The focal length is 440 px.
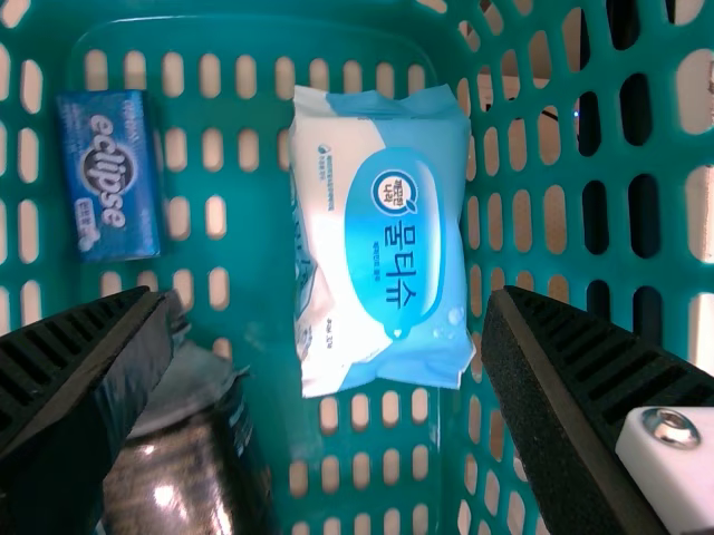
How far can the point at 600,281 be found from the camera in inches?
5.96

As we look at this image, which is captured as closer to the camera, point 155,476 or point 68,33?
point 155,476

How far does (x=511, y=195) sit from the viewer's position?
190 mm

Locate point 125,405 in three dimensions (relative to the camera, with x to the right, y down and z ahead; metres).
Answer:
(-0.049, 0.031, 0.092)

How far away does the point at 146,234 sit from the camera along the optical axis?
201 millimetres

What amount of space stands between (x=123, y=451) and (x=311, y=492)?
121 millimetres

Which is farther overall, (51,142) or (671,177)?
(51,142)

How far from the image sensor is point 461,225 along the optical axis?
8.87 inches

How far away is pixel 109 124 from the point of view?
7.68 inches

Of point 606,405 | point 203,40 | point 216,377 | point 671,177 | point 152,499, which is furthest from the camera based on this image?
point 203,40

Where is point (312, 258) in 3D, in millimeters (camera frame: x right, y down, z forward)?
(-20, -1, 194)

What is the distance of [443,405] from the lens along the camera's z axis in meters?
0.255

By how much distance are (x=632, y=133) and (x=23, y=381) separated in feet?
0.553

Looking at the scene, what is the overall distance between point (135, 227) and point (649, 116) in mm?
204

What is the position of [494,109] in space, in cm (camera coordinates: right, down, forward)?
(6.3, -6.9, 19.9)

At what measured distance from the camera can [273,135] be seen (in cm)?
23.1

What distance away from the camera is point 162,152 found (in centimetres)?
22.1

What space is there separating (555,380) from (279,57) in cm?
21.2

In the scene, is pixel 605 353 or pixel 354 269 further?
pixel 354 269

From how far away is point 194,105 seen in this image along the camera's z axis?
0.223 m

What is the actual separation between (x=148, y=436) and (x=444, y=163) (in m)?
0.166

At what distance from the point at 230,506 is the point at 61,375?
125 mm

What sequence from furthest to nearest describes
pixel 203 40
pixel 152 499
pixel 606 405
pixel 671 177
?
pixel 203 40, pixel 152 499, pixel 671 177, pixel 606 405
